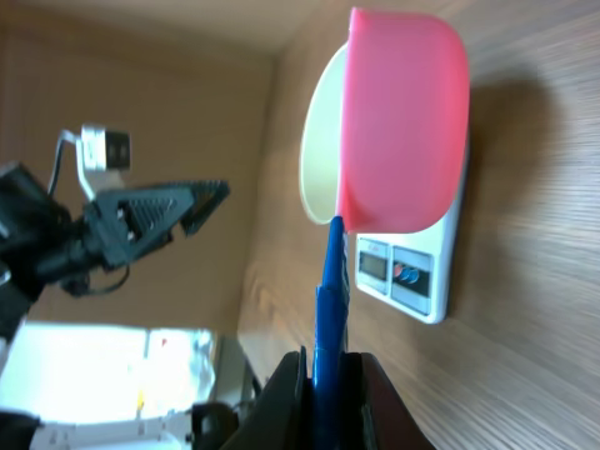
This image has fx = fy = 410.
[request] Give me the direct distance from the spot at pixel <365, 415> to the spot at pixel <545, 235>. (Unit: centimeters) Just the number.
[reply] 25.4
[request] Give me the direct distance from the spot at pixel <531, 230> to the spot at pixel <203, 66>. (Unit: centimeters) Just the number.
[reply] 97.4
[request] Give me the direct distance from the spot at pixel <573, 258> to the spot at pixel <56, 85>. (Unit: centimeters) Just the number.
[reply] 107.4
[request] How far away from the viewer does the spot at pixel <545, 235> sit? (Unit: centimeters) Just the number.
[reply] 26.5
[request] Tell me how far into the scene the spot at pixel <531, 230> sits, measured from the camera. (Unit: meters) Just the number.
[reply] 0.276
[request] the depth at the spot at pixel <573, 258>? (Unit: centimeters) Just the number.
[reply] 24.4
